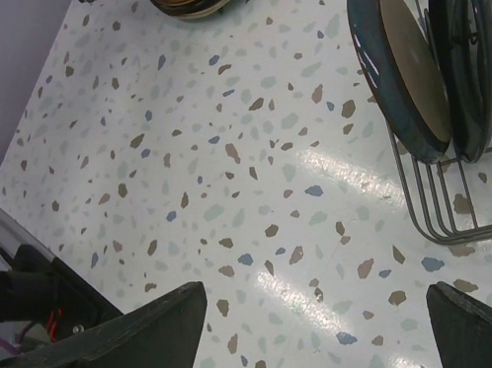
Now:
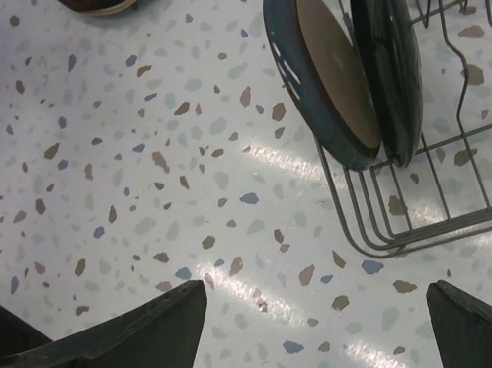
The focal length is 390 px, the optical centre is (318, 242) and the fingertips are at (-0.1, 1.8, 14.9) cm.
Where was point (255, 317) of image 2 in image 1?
[311, 305]
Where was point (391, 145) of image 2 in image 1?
[461, 142]
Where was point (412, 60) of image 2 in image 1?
out of view
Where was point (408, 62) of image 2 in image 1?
[489, 56]
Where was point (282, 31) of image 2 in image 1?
[364, 22]
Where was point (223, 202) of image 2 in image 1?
[289, 193]
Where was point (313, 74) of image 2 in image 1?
[392, 64]
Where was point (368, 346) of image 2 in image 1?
[422, 344]
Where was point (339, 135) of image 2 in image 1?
[412, 125]
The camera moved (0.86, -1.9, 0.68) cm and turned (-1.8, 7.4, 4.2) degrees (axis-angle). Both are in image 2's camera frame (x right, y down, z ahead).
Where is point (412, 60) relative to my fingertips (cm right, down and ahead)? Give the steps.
Match in image 1: out of view, so can't triangulate
Estimated depth: about 21.2 cm
Right of the camera = (x - centre x) * depth / focal length = (412 - 318) * 21.2 / 390 = 5.1 cm
Down from the camera = (y - centre y) * depth / focal length = (60 - 242) * 21.2 / 390 = -9.9 cm
Offset = (right, down, depth) - fingertips = (5.1, -9.9, 21.2) - (-0.1, 1.8, 14.9) = (5.2, -11.7, 6.3) cm
Would closing now pinch that exact spot? no
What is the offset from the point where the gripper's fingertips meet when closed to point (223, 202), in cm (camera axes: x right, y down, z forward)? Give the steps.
Match in image 1: (289, 193)
Lens distortion: small
With the camera's turn undone = (289, 193) rotated by (1.8, -7.4, -4.2) degrees = (233, 184)
Parallax in y = 184 - 202 = -18 px
Pixels from centre = 184 - 242 = -58 px
Depth = (focal length * move down - pixels from centre * move ahead) / parallax = (390 * (-1.9) - (-58) * 0.68) / (-18) = (-741 - (-39.44)) / (-18) = -701.56 / (-18) = 39.0 cm
Right of the camera = (x - centre x) * depth / focal length = (223 - 318) * 39.0 / 390 = -9.5 cm
Down from the camera = (y - centre y) * depth / focal length = (202 - 242) * 39.0 / 390 = -4.0 cm
Offset = (right, down, depth) - fingertips = (-9.5, -4.0, 39.0) - (-0.1, 1.8, 14.9) = (-9.4, -5.8, 24.1) cm
Would closing now pinch that exact spot? no
